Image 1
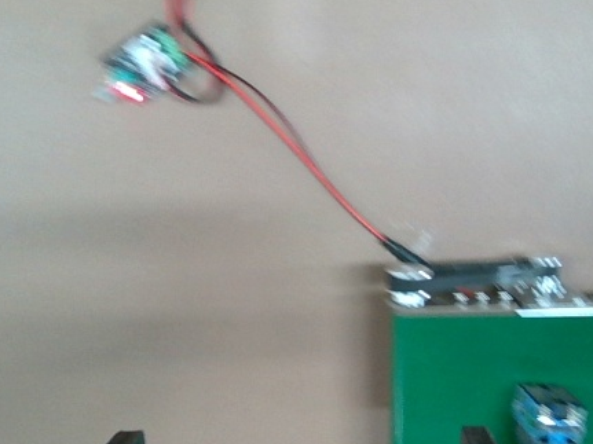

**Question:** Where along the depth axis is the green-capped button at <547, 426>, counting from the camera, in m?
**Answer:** 0.332

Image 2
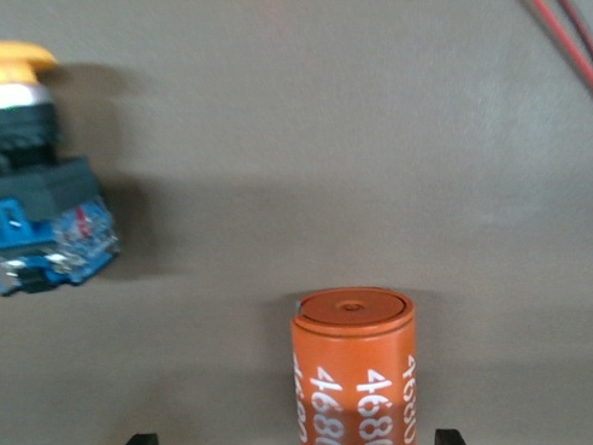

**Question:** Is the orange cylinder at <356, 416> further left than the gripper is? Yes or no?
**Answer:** No.

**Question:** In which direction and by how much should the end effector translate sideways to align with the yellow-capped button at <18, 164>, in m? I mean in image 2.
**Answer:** 0.092 left

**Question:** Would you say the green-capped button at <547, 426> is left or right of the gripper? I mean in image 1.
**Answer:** right

